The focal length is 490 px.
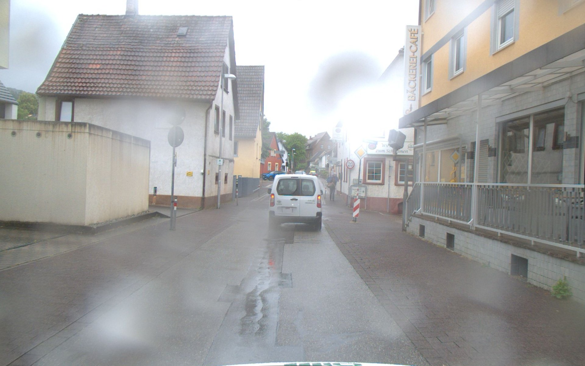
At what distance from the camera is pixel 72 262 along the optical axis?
27.6 feet

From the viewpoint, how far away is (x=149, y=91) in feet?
78.6

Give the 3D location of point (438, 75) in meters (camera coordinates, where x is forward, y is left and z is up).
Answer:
(17.44, -5.00, 3.52)

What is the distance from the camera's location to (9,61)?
29.1ft

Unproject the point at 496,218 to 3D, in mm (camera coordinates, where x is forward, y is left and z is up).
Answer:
(9327, -3776, -691)

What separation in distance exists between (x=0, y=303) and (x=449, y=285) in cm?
602

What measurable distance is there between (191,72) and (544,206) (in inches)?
800

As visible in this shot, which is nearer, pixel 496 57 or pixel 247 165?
pixel 496 57

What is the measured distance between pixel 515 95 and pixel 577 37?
5.29 metres

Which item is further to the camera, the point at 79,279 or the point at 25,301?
the point at 79,279

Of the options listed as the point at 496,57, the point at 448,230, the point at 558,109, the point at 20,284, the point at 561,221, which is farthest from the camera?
the point at 496,57

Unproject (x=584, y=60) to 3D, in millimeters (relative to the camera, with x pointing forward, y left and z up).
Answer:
(7719, -4502, 1780)

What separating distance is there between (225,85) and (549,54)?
1912 cm

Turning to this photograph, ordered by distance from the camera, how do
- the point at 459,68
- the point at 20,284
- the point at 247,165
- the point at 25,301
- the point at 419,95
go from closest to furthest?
1. the point at 25,301
2. the point at 20,284
3. the point at 459,68
4. the point at 419,95
5. the point at 247,165

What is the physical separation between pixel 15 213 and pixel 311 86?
1243 centimetres

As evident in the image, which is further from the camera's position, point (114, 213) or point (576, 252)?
point (114, 213)

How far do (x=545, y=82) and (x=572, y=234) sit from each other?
4436 mm

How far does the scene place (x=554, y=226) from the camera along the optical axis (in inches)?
288

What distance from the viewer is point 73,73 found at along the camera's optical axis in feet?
82.5

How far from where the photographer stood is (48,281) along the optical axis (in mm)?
6863

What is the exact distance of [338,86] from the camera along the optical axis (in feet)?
68.1

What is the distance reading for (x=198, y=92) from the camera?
23783mm

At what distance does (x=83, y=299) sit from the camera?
6.00 m
